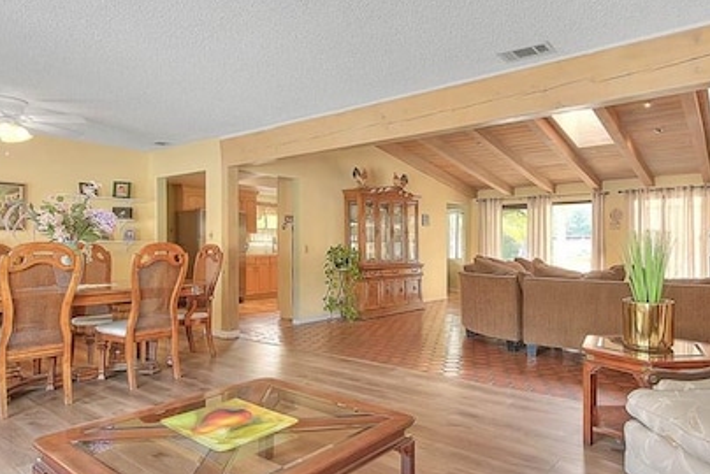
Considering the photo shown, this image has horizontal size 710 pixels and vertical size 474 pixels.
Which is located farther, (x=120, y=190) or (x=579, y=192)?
(x=579, y=192)

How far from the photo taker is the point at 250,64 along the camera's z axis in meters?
3.59

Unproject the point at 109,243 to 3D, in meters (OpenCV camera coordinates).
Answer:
(-3.15, 0.08, 6.77)

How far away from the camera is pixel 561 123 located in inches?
250

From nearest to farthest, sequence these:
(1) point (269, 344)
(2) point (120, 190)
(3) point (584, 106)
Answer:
(3) point (584, 106)
(1) point (269, 344)
(2) point (120, 190)

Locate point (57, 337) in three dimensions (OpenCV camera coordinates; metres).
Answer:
(-1.93, 0.67, 3.45)

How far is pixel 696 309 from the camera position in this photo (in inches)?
135

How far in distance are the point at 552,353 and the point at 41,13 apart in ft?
15.6

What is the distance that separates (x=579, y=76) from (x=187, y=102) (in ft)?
11.2

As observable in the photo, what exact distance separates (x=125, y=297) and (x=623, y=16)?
381 cm

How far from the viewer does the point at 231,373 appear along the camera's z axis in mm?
4137

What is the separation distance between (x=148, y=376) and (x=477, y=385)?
2.63 metres

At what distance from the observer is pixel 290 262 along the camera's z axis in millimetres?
6956

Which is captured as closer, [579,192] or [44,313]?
[44,313]

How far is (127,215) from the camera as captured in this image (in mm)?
6859

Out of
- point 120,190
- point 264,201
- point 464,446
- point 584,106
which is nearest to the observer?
point 464,446

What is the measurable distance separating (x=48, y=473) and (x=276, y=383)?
0.89m

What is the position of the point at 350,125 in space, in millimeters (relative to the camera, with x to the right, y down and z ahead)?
(-9, -1062, 4566)

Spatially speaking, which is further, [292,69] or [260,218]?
[260,218]

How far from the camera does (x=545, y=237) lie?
28.2ft

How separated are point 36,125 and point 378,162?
4.52 meters

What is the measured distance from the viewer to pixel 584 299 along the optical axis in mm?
4126

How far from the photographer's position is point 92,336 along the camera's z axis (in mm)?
4588
